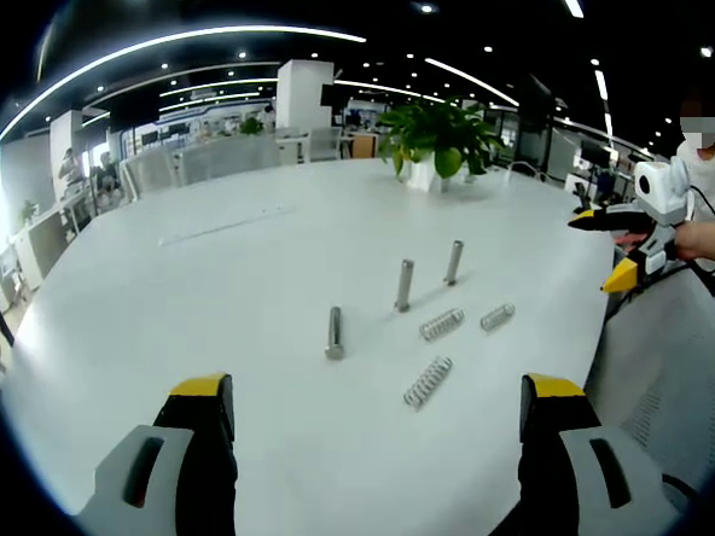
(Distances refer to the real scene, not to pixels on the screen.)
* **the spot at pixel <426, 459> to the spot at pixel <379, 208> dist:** 499 mm.
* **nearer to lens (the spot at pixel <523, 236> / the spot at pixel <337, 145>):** The spot at pixel <523, 236>.
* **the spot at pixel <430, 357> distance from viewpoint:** 215 mm.
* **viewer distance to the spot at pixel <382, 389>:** 188 mm.
